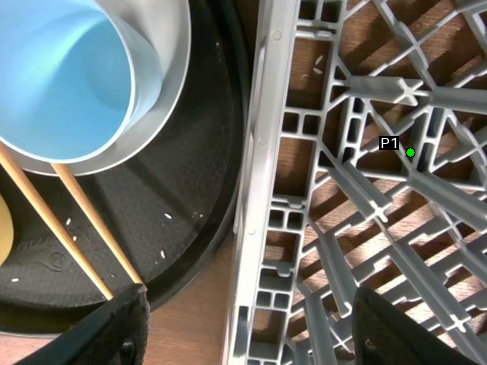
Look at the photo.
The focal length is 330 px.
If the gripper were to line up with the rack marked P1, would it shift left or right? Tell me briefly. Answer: Right, judging by the image.
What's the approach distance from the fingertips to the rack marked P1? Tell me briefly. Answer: Roughly 13.5cm.
